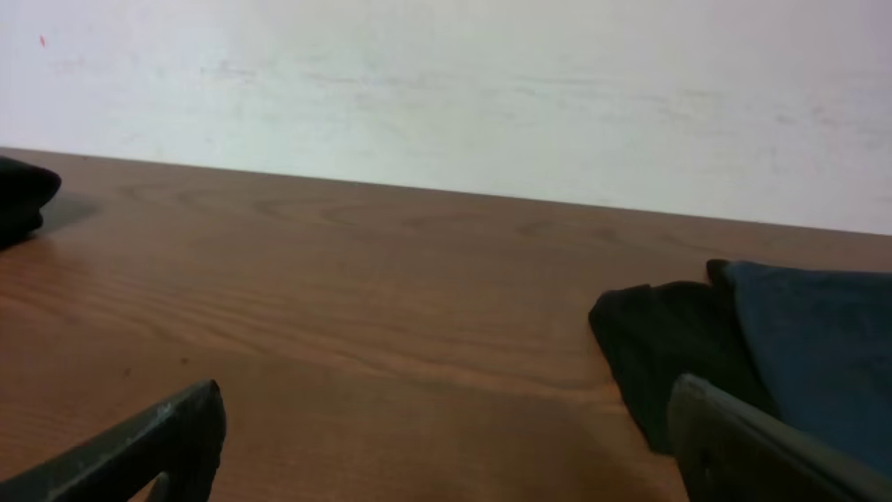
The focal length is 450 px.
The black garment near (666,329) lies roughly 12.6 in from the fingertips.
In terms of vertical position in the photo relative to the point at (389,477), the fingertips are further up.
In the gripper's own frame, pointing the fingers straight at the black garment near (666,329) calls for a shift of 7.0 in to the right and 5.3 in down.
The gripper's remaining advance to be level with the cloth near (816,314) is 9.8 in.
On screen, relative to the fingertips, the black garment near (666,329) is higher.
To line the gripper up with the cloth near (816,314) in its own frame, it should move 12.3 in to the right and 5.3 in down.
